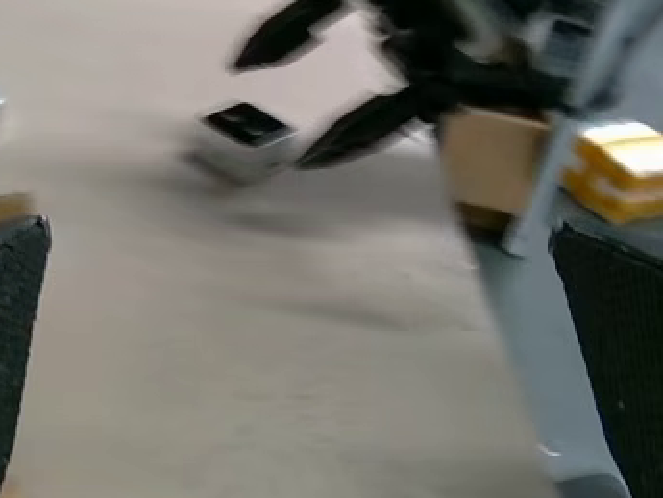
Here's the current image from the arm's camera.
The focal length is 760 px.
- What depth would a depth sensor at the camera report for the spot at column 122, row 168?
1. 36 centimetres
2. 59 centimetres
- 1
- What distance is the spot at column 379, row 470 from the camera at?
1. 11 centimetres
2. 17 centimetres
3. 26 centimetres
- 3
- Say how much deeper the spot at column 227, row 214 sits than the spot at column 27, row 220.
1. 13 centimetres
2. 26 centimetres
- 2
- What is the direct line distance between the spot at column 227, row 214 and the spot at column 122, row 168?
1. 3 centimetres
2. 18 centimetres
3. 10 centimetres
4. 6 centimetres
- 4
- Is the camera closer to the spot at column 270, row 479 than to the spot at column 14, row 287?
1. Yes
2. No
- 2
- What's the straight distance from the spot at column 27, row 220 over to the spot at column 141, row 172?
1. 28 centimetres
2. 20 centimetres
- 1
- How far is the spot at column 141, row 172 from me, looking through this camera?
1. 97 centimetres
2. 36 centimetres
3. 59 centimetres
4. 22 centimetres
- 2
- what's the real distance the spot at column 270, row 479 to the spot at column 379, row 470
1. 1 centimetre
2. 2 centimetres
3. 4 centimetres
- 3
